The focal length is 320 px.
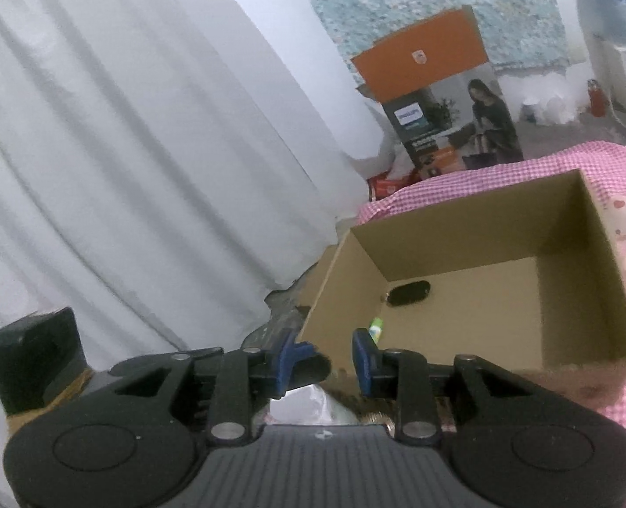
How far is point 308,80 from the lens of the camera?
1.32 meters

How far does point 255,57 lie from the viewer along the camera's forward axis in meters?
1.22

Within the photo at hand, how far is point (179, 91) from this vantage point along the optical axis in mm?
1122

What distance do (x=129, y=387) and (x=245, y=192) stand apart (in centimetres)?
131.9

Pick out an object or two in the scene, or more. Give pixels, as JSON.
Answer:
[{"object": "green tube", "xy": [376, 326]}]

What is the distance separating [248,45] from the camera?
3.873 ft

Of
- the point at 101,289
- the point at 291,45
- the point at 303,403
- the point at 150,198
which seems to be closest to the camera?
the point at 303,403

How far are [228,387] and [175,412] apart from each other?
1.4 cm

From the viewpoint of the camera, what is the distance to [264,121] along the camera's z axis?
140.9 cm

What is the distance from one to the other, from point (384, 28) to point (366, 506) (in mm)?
1829

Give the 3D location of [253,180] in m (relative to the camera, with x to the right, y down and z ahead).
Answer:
(-0.254, -0.311, 1.360)

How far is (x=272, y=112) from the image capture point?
1.41 metres

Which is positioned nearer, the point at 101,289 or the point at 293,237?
the point at 101,289

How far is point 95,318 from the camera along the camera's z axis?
884 millimetres

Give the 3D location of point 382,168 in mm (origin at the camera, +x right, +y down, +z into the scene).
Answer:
(360, -447, 1647)

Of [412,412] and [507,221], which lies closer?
[412,412]

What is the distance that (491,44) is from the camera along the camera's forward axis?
3.888 feet

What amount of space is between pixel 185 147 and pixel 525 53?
64.12 inches
